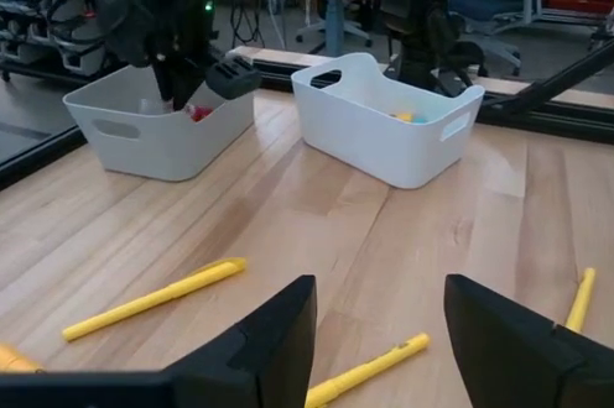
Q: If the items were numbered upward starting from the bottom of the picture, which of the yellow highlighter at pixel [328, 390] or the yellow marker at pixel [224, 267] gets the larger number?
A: the yellow marker
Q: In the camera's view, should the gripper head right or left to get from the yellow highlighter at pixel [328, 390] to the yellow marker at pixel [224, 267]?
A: left
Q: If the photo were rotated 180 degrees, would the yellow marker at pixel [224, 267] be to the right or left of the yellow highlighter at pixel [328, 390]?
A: right
